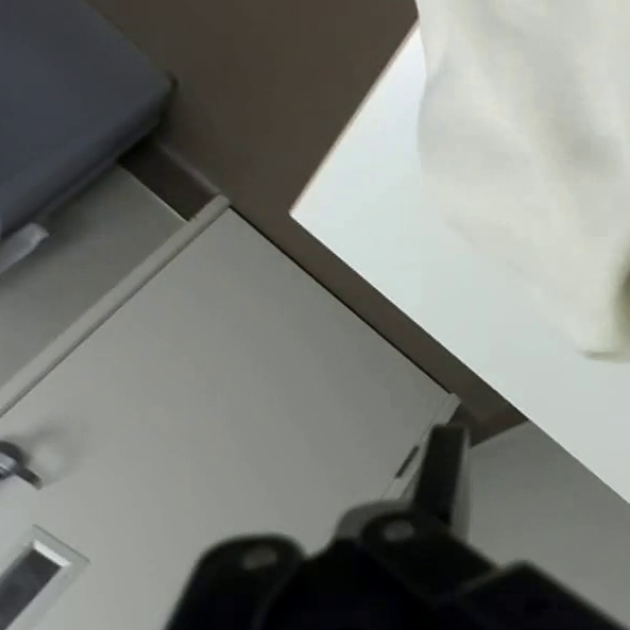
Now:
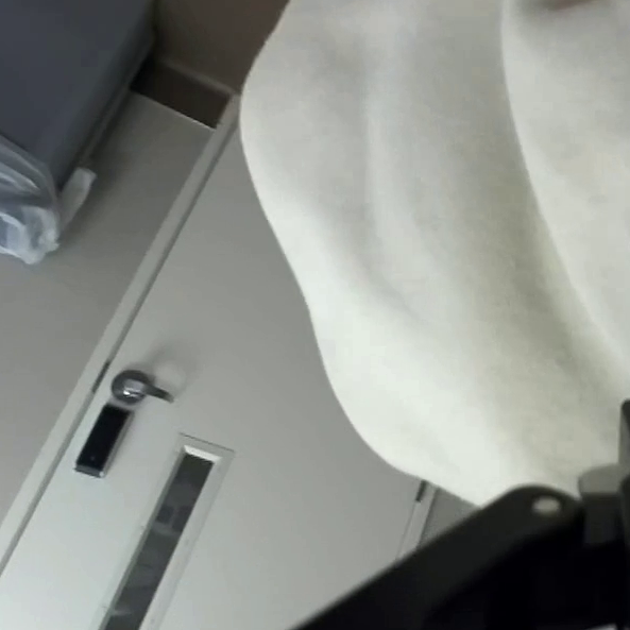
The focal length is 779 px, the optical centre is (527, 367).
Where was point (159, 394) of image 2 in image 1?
[28, 477]
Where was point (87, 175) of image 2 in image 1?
[38, 232]
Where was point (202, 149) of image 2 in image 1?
[170, 235]
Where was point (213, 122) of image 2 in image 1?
[188, 215]
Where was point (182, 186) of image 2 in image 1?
[134, 267]
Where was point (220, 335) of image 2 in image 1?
[120, 427]
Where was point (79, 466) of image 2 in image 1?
out of view
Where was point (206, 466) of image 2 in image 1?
[51, 571]
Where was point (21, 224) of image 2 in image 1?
out of view
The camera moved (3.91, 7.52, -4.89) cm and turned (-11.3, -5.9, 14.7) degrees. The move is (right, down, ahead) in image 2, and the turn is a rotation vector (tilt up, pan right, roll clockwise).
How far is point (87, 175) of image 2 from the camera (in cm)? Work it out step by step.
Same point in image 1: (38, 232)
Lens distortion: small
With the camera's turn undone = (38, 232) rotated by (11.3, 5.9, -14.7) degrees = (91, 200)
Disparity in y = 200 - 175 = 25 px
Pixels from centre = 200 - 367 = -167 px
Depth = (focal length * move down - pixels from centre * move ahead) / disparity = (779 * 7.52 - (-167) * (-4.89)) / 25 = (5858.08 - 816.63) / 25 = 5041.45 / 25 = 201.7 cm
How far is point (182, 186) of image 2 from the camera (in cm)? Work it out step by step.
Same point in image 1: (134, 267)
Lens distortion: small
With the camera's turn undone = (134, 267) rotated by (11.3, 5.9, -14.7) degrees = (187, 209)
Disparity in y = 209 - 186 = 23 px
Pixels from centre = 209 - 367 = -158 px
Depth = (focal length * move down - pixels from centre * move ahead) / disparity = (779 * 7.52 - (-158) * (-4.89)) / 23 = (5858.08 - 772.62) / 23 = 5085.46 / 23 = 221.1 cm
